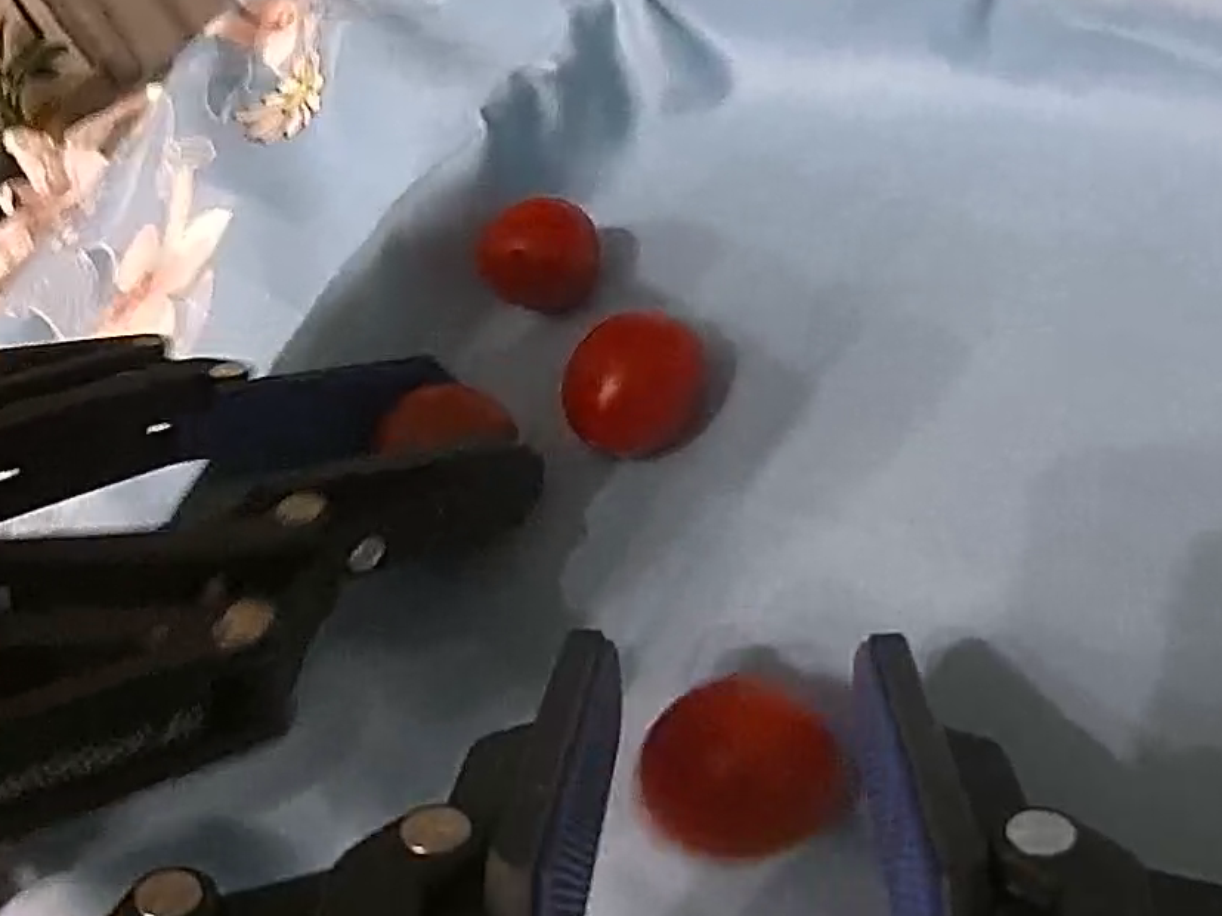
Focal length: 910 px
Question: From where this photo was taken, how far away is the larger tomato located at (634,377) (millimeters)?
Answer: approx. 167 millimeters

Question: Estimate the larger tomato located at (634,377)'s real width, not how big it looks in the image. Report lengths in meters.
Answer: approx. 0.028 meters

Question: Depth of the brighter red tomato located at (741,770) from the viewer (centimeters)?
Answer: approx. 11.4 centimeters

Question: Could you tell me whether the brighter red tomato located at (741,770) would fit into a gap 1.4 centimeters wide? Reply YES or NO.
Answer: NO

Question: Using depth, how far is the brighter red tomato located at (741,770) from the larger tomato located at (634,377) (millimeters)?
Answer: approx. 79 millimeters

